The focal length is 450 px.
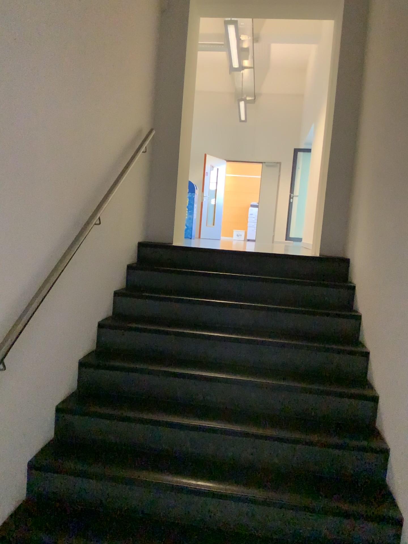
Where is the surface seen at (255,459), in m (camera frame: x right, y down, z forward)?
(0.25, 0.94, 2.19)

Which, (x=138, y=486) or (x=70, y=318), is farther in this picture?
(x=70, y=318)

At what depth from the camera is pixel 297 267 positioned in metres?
3.38

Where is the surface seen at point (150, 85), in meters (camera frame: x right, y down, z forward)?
(-0.42, -1.44, 3.59)

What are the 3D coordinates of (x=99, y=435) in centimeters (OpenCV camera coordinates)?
(-52, 86, 228)

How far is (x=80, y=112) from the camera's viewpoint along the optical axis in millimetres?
2289

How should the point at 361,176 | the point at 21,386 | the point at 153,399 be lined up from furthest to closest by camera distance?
the point at 361,176, the point at 153,399, the point at 21,386

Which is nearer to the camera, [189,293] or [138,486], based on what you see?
[138,486]

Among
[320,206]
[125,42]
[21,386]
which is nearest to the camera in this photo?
[21,386]

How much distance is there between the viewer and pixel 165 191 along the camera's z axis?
395cm

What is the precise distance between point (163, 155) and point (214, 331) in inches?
68.0

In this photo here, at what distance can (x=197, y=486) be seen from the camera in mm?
1992

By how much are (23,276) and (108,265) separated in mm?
1132

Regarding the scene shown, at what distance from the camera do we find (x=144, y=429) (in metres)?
2.30

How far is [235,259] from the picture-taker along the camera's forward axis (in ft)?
11.6

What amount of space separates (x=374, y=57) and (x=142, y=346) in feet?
7.81

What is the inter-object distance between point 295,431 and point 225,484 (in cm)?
47

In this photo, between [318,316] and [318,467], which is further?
[318,316]

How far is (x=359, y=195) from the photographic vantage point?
127 inches

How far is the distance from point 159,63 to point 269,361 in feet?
8.36

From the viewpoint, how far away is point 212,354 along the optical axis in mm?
2742

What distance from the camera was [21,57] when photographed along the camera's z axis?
5.65 feet

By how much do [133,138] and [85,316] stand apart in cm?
133
